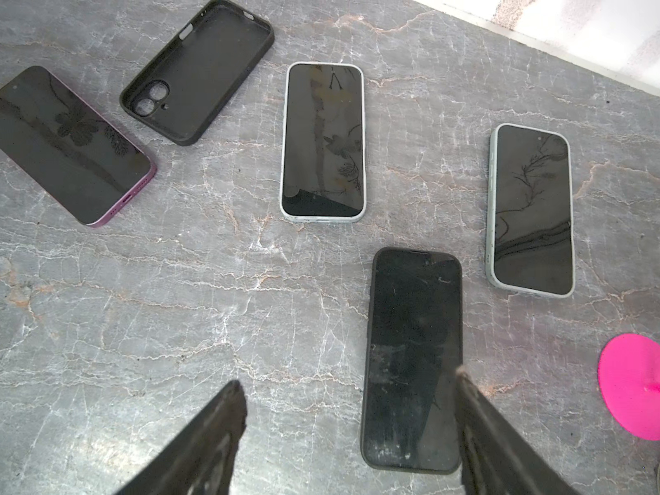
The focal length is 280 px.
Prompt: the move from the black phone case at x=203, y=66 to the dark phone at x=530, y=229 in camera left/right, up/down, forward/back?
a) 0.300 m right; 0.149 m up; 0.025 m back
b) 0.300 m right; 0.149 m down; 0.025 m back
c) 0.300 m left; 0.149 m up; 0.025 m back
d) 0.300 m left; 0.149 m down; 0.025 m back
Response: b

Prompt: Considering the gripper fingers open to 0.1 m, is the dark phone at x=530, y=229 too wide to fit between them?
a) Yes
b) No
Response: b

